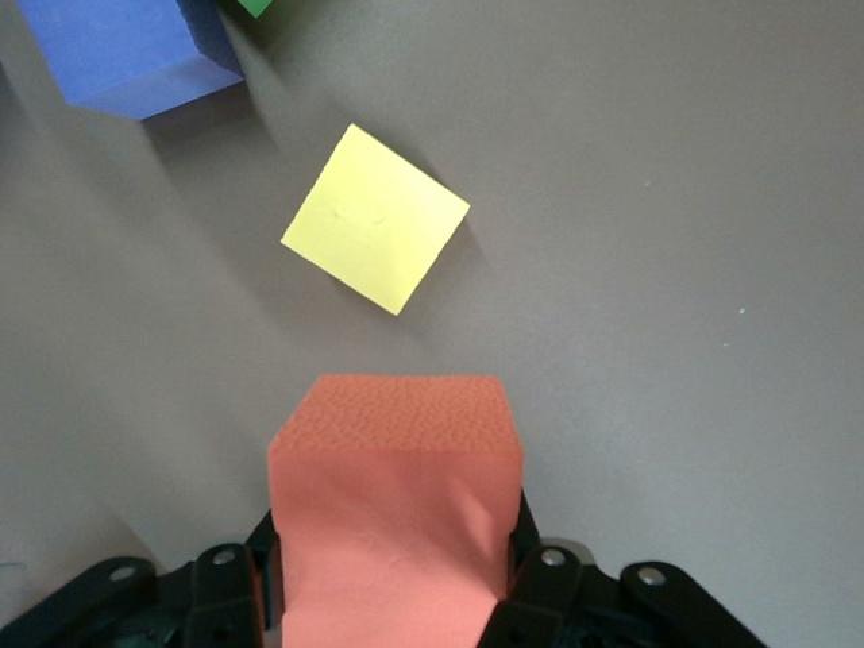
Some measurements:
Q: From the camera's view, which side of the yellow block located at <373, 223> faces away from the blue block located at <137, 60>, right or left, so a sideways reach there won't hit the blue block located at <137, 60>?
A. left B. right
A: B
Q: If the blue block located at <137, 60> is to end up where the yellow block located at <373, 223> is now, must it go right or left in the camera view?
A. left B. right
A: B
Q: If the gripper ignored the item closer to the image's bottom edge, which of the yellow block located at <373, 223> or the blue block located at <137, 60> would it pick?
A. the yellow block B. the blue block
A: B
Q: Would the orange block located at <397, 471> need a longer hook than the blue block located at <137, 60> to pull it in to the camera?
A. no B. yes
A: A
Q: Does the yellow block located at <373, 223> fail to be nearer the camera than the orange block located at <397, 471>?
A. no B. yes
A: B
